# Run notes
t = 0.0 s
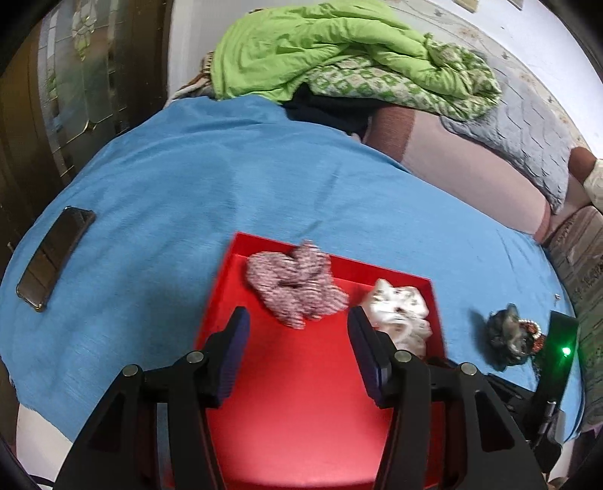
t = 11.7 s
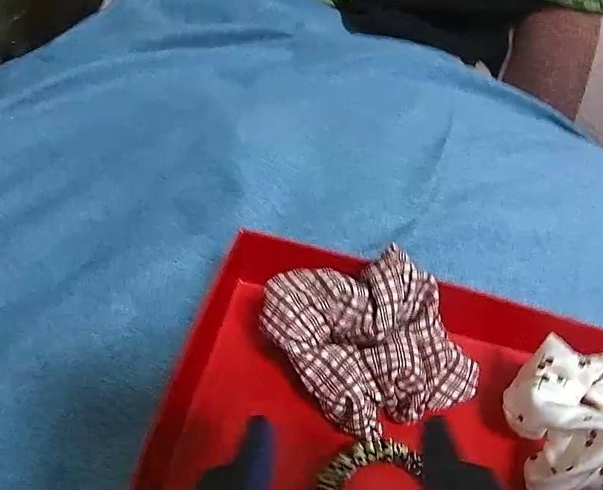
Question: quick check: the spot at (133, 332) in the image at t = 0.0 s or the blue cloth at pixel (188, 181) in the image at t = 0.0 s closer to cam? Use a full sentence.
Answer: Of the two, the spot at (133, 332) in the image at t = 0.0 s and the blue cloth at pixel (188, 181) in the image at t = 0.0 s, the one nearest the camera is the spot at (133, 332) in the image at t = 0.0 s.

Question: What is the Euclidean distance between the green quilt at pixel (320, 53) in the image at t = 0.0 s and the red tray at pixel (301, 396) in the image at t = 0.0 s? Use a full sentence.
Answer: Going straight from the green quilt at pixel (320, 53) in the image at t = 0.0 s to the red tray at pixel (301, 396) in the image at t = 0.0 s covers 67.9 centimeters.

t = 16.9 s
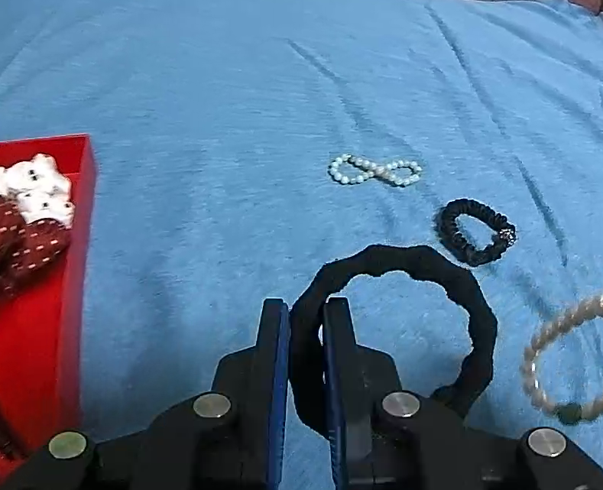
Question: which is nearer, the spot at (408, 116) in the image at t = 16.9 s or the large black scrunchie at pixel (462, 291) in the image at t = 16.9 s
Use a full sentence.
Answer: From the camera's viewpoint, the closer of the spot at (408, 116) in the image at t = 16.9 s and the large black scrunchie at pixel (462, 291) in the image at t = 16.9 s is the large black scrunchie at pixel (462, 291) in the image at t = 16.9 s.

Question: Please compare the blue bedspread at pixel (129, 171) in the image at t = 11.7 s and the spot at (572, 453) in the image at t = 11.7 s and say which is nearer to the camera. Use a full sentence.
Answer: Between the spot at (572, 453) in the image at t = 11.7 s and the blue bedspread at pixel (129, 171) in the image at t = 11.7 s, the nearer to the camera turns out to be the spot at (572, 453) in the image at t = 11.7 s.

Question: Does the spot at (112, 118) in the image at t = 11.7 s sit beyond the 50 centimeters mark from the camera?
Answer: No

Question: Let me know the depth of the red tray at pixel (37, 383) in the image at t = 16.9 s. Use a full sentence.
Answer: The distance between the lens and the red tray at pixel (37, 383) in the image at t = 16.9 s is 21.7 centimeters.

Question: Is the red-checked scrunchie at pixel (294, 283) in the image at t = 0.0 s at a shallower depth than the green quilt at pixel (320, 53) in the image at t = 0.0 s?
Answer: Yes

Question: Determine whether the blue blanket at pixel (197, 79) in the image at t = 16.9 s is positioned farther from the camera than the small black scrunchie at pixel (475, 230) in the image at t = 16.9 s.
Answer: Yes

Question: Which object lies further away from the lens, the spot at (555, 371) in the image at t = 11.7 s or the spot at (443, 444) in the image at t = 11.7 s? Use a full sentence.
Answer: Out of the spot at (555, 371) in the image at t = 11.7 s and the spot at (443, 444) in the image at t = 11.7 s, the one further from the camera is the spot at (555, 371) in the image at t = 11.7 s.

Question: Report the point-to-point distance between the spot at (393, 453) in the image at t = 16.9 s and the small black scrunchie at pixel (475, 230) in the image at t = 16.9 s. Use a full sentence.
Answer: The distance of the spot at (393, 453) in the image at t = 16.9 s from the small black scrunchie at pixel (475, 230) in the image at t = 16.9 s is about 26.6 centimeters.

